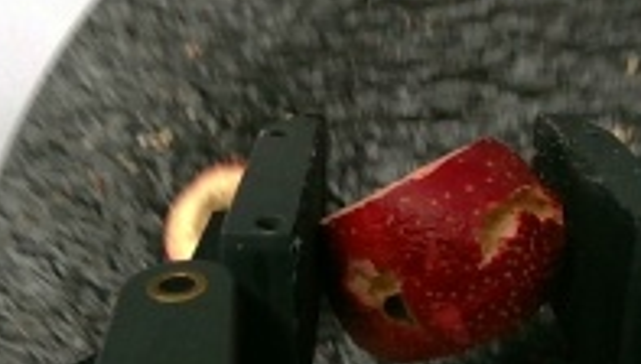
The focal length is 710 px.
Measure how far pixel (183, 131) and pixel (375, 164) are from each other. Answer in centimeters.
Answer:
5.7 cm
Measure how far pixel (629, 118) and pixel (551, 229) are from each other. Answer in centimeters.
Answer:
4.5 cm
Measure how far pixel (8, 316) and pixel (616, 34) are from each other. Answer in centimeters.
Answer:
14.9 cm
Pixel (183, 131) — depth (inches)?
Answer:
7.1 in
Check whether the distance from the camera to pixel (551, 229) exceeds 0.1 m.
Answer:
no
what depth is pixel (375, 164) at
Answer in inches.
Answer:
5.8 in
